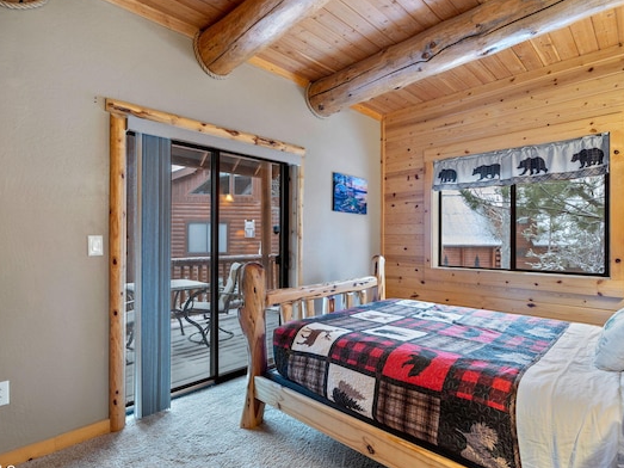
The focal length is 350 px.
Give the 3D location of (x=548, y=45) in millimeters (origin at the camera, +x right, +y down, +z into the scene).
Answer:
(1892, -1503, 2862)

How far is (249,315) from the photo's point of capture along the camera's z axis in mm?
2169

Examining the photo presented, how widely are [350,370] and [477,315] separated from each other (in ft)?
3.99

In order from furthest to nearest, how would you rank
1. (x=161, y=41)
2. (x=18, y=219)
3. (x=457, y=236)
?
(x=457, y=236) > (x=161, y=41) > (x=18, y=219)

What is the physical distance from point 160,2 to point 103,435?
2747mm

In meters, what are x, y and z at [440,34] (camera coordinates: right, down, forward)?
(0.92, -1.42, 2.54)

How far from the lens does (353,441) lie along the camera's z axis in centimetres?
172

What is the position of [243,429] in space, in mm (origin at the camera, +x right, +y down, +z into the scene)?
(-429, 1232, 2210)

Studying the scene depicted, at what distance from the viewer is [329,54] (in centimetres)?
302

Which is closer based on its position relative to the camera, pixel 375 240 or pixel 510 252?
pixel 510 252

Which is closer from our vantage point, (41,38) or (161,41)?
(41,38)

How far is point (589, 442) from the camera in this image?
1.15m

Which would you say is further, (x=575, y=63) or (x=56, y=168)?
(x=575, y=63)

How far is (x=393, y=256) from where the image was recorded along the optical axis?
423 centimetres

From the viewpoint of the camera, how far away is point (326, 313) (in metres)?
2.66

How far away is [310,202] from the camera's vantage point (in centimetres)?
351

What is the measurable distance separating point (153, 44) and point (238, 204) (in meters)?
1.33

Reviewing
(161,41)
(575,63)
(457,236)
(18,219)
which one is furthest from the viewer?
(457,236)

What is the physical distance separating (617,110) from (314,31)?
248 centimetres

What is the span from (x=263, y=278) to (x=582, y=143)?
2.88 meters

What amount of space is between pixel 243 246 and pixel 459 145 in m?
2.43

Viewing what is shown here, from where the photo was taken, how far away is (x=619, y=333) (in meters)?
1.47

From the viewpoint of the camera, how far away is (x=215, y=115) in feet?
9.03
